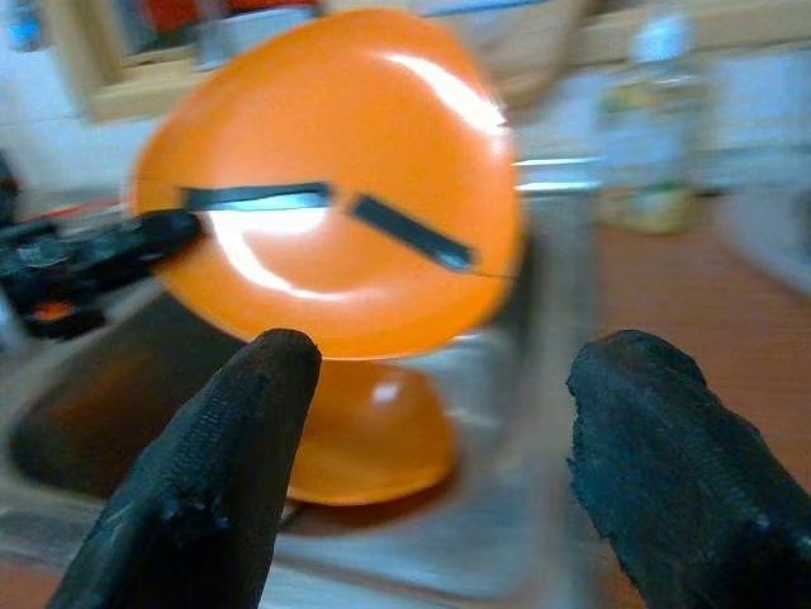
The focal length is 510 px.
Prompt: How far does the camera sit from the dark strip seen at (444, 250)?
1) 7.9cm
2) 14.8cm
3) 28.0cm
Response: 3

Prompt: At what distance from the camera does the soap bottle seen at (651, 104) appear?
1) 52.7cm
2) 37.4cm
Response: 2

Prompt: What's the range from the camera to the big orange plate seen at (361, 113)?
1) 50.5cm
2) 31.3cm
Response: 2

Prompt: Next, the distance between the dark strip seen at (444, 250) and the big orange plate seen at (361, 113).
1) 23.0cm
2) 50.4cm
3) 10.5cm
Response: 3

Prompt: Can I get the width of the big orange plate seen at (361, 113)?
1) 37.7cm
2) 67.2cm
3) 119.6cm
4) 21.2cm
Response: 4

